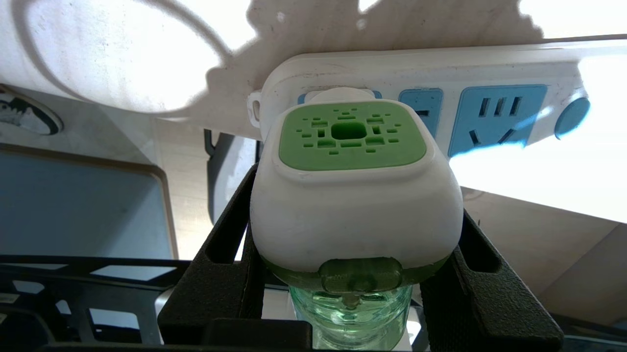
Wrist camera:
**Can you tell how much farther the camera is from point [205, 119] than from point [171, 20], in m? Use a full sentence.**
The depth offset of point [205, 119] relative to point [171, 20] is 0.028 m.

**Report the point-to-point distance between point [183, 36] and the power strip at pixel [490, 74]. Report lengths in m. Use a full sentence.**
Measured point to point, point [183, 36] and the power strip at pixel [490, 74] are 0.133 m apart.

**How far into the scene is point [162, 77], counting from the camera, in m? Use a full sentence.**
Relative to the camera, point [162, 77] sits at a depth of 0.157 m.

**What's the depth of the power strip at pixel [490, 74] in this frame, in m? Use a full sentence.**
The distance from the camera to the power strip at pixel [490, 74] is 0.130 m.

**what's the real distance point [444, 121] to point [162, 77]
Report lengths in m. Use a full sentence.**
The distance from point [444, 121] to point [162, 77] is 0.134 m.

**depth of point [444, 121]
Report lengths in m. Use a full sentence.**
The range from the camera to point [444, 121] is 0.141 m.

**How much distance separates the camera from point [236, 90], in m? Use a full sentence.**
In this image, the depth of point [236, 90] is roughly 0.158 m.

